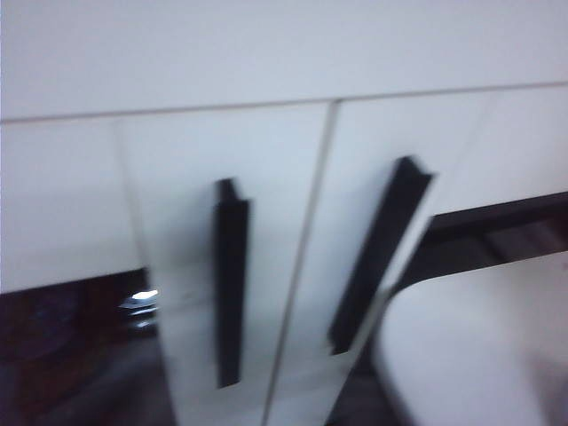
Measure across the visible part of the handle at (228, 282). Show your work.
Physical size: about 1.1 cm
Edge pixels: (215, 282), (244, 284)
Size in the image = sqrt((244 - 215)^2 + (284 - 282)^2) = 29 px
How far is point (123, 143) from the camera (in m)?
0.115
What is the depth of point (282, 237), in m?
0.168
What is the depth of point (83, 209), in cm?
12.7
